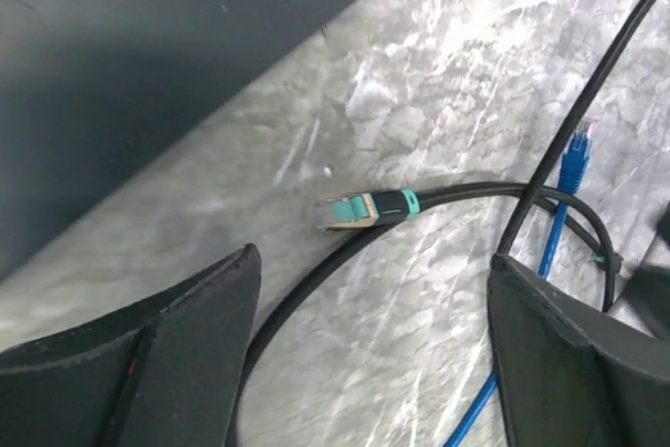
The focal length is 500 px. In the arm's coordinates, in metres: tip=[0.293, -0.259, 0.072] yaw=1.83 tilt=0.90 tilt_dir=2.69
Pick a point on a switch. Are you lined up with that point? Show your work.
Switch: at (152, 19)
Where the gripper would land if lowered vertically: (280, 217)
Offset right in the picture ≈ -0.047 m
Offset up in the picture ≈ 0.068 m
Picture right, in the arm's axes = (cos(yaw), sin(yaw)) = (cos(1.83), sin(1.83)) = (-0.256, 0.967)
Picture up, in the arm's axes = (-sin(yaw), cos(yaw)) = (-0.967, -0.256)
Move = offset right × picture right + offset up × picture up = -0.047 × (-0.256, 0.967) + 0.068 × (-0.967, -0.256) = (-0.054, -0.063) m
New position = tip + move = (0.293, -0.259) + (-0.054, -0.063) = (0.239, -0.322) m
Distance to move = √((-0.054)² + (-0.063)²) = 0.083 m
Lined up (within 0.02 m)? 0.083 ≥ 0.02, so no
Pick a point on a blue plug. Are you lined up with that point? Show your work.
Blue plug: at (575, 141)
Where the gripper would land if lowered vertically: (280, 217)
Offset right in the picture ≈ 0.161 m
Offset up in the picture ≈ 0.021 m
Picture right, in the arm's axes = (cos(yaw), sin(yaw)) = (cos(1.83), sin(1.83)) = (-0.256, 0.967)
Picture up, in the arm's axes = (-sin(yaw), cos(yaw)) = (-0.967, -0.256)
Move = offset right × picture right + offset up × picture up = 0.161 × (-0.256, 0.967) + 0.021 × (-0.967, -0.256) = (-0.062, 0.150) m
New position = tip + move = (0.293, -0.259) + (-0.062, 0.150) = (0.231, -0.109) m
Distance to move = √((-0.062)² + 0.150²) = 0.162 m
Lined up (within 0.02 m)? 0.162 ≥ 0.02, so no
